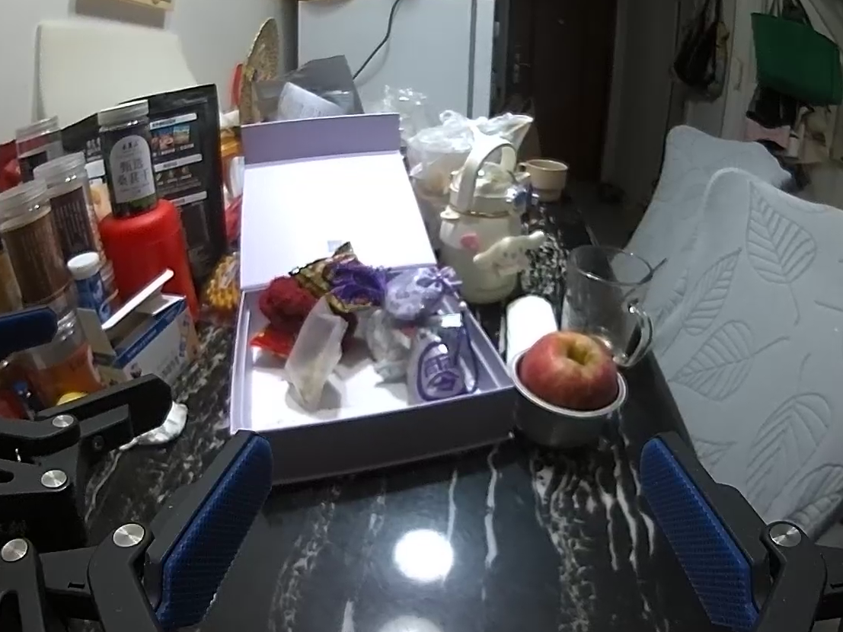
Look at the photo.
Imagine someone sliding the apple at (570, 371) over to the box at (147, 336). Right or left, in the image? left
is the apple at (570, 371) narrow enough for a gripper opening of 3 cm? nope
